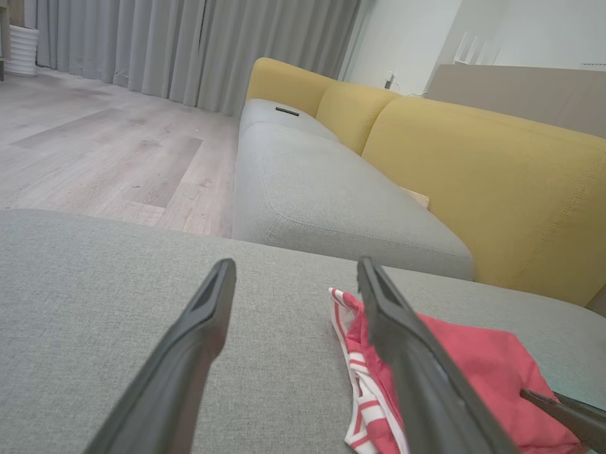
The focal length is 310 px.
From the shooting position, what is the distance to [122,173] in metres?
1.341

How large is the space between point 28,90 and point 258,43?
2.102 m

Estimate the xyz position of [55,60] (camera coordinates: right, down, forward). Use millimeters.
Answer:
(-2478, -1678, 2979)

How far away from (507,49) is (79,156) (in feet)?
7.094

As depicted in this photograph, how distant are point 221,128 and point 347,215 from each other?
7.824 ft

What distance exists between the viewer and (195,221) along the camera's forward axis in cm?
115.1

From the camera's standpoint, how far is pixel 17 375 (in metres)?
0.171

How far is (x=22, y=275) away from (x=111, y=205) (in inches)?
37.38

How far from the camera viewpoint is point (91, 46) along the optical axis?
2989 mm

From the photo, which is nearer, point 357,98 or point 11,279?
point 11,279

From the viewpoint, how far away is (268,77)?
2651mm

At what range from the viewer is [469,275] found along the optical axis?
2.497 ft

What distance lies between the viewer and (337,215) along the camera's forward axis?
66.9 centimetres

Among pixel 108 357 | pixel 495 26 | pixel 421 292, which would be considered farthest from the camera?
pixel 495 26

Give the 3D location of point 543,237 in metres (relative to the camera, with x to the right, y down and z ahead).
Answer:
(0.536, 0.023, 0.689)

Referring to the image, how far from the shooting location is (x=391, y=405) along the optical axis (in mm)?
200

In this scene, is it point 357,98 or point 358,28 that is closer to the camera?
point 357,98

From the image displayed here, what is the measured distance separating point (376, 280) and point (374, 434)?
0.153 m

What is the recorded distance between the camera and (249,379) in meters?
0.215

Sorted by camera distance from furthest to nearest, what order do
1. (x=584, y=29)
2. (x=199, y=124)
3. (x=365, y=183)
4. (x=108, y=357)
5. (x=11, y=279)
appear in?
(x=199, y=124)
(x=584, y=29)
(x=365, y=183)
(x=11, y=279)
(x=108, y=357)

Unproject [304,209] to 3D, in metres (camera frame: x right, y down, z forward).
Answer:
(0.003, -0.038, 0.653)

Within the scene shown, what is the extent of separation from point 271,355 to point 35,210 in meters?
0.357

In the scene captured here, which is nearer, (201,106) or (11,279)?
(11,279)
